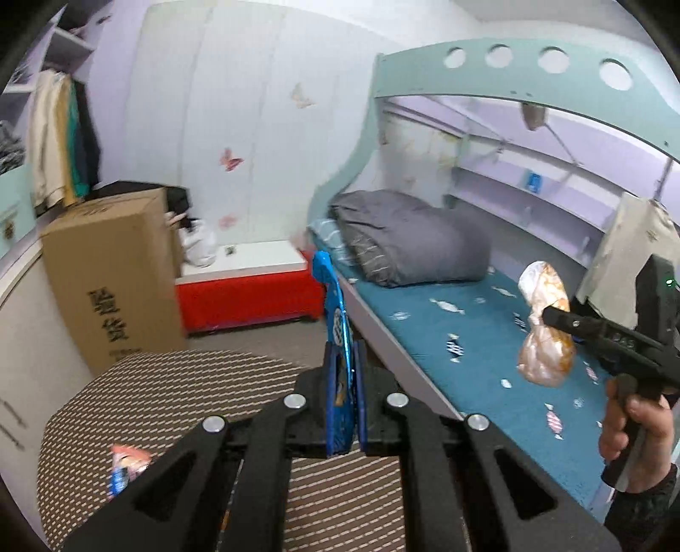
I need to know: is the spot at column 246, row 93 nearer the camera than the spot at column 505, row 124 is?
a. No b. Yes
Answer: b
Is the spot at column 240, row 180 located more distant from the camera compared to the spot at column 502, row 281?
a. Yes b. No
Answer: b
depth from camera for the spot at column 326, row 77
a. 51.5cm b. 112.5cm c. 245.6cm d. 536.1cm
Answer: b
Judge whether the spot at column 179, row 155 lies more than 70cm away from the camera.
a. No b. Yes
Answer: b
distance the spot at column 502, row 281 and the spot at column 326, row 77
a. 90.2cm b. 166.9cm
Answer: b
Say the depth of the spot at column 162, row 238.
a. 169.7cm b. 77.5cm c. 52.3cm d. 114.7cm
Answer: b
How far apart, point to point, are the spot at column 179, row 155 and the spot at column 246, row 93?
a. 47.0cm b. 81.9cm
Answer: a
